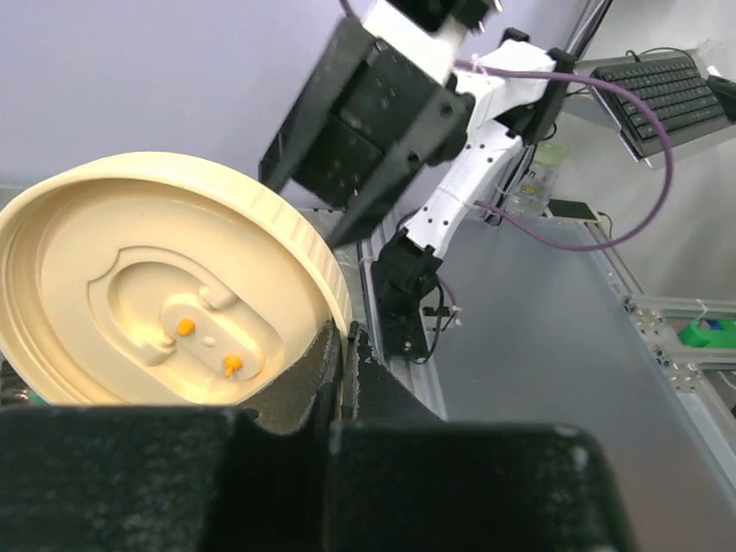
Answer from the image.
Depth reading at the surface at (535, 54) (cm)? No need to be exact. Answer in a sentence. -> Seen from the camera, the surface at (535, 54) lies at a depth of 51 centimetres.
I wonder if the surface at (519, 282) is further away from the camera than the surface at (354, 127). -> Yes
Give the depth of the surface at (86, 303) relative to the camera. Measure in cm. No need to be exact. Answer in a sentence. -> The surface at (86, 303) sits 15 centimetres from the camera.
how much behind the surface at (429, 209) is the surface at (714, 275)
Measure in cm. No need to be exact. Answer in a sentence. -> Depth-wise, the surface at (714, 275) exceeds the surface at (429, 209) by 71 centimetres.
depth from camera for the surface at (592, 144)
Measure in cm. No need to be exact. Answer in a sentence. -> From where the picture was taken, the surface at (592, 144) is about 97 centimetres away.
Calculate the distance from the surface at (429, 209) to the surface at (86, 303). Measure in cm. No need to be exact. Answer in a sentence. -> From the surface at (429, 209) to the surface at (86, 303) it is 52 centimetres.
